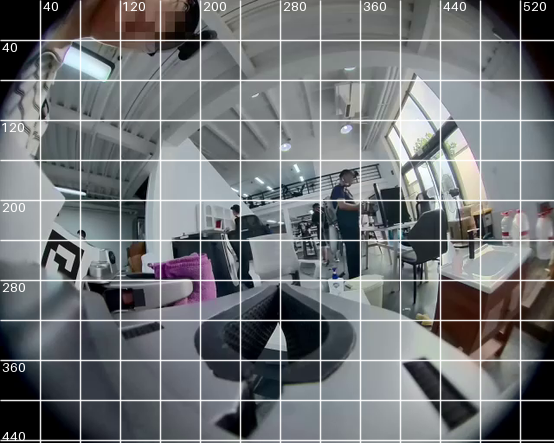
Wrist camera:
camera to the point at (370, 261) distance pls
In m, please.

2.36

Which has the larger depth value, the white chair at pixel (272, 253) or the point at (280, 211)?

point at (280, 211)

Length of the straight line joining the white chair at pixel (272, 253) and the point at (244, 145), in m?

6.53

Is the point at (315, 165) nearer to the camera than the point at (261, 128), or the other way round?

point at (261, 128)

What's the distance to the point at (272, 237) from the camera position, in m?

1.37

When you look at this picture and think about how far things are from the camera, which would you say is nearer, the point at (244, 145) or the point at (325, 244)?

point at (325, 244)

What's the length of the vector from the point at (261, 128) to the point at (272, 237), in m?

5.94

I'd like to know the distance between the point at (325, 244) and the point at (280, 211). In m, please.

3.73

